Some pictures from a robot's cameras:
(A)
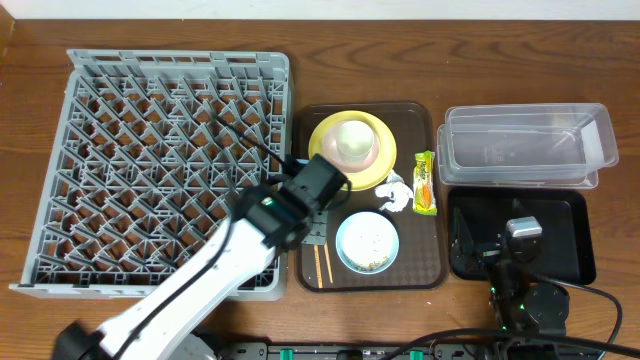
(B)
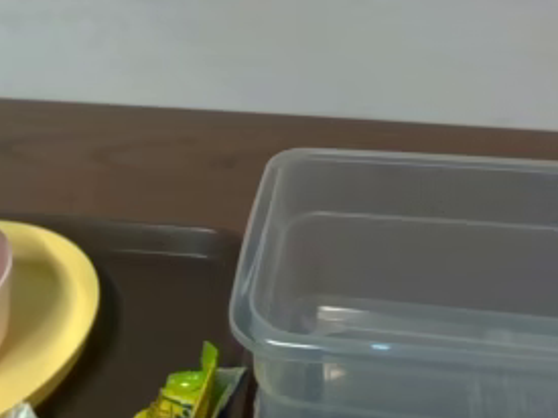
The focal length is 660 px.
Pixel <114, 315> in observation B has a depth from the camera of 15 inches.
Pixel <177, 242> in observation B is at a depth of 17 inches.
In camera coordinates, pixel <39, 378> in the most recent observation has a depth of 13 inches.
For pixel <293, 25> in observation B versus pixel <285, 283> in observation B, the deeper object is pixel <293, 25> in observation B.
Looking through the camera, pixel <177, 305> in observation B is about 15 inches away.
